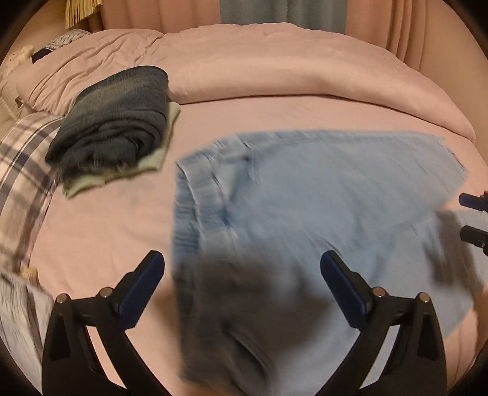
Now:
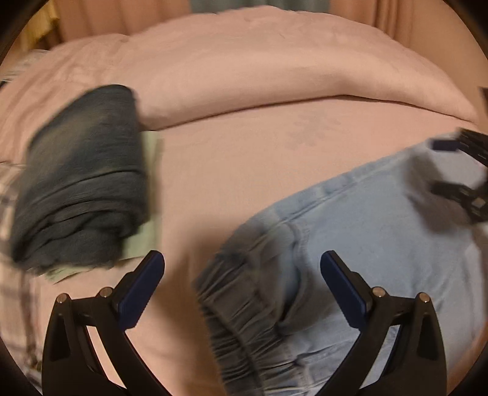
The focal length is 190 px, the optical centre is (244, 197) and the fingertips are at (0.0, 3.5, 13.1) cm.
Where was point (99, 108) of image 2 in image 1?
[142, 77]
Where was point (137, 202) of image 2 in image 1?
[159, 130]
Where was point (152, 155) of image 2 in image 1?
[172, 116]
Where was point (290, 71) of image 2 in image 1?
[278, 72]
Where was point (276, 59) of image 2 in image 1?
[270, 64]
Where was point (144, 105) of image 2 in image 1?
[171, 85]
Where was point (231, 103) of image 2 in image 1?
[233, 90]
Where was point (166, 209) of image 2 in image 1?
[173, 146]
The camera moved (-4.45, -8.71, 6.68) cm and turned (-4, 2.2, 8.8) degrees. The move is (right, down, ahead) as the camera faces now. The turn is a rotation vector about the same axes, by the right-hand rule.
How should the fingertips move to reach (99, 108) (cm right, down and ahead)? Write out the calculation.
Same point in image 1: (142, 77)
Lens distortion: too large to triangulate
Estimated depth ~ 14.5 cm
Right of the camera ~ -16.1 cm
Down from the camera ~ -9.9 cm
Offset = (right, down, depth) - fingertips = (-16.1, -9.9, 14.5) - (0.0, 3.5, 13.1) = (-16.1, -13.4, 1.4) cm
Is that point where the fingertips would close? no
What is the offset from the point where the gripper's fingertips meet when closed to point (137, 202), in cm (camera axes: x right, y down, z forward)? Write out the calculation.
Same point in image 1: (159, 130)
Lens distortion: too large to triangulate
Estimated depth ~ 14.4 cm
Right of the camera ~ -9.2 cm
Down from the camera ~ 0.4 cm
Offset = (right, down, depth) - fingertips = (-9.2, 0.4, 14.4) - (0.0, 3.5, 13.1) = (-9.2, -3.1, 1.3) cm
Is that point where the fingertips would close? no
